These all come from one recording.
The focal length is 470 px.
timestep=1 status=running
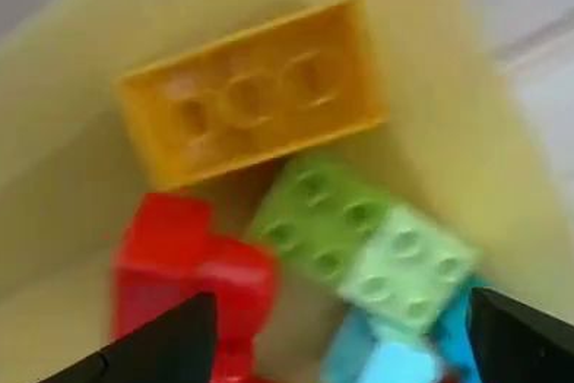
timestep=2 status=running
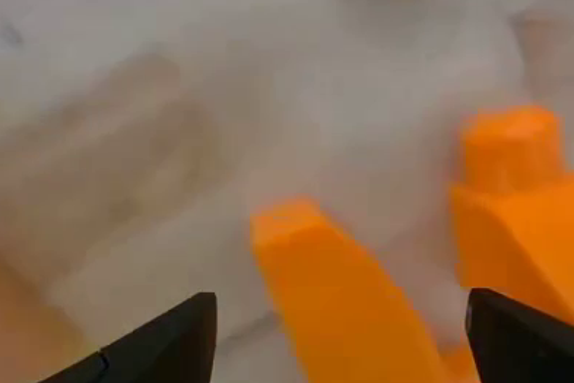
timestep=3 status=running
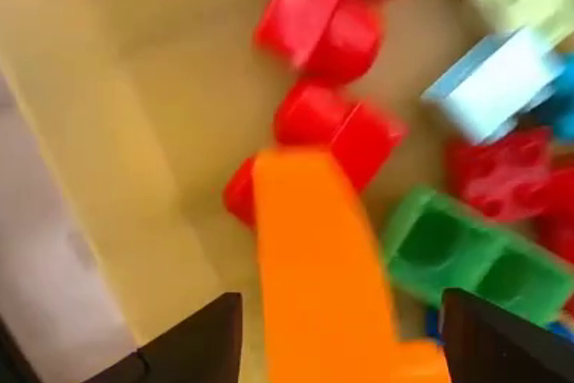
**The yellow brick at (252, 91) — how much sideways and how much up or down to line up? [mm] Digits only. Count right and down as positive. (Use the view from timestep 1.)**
[-22, -47]

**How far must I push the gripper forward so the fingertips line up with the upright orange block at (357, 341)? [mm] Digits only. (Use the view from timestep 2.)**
11

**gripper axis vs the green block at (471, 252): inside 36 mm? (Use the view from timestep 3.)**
no

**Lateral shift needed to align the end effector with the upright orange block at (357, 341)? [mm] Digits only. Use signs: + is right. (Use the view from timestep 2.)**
+5

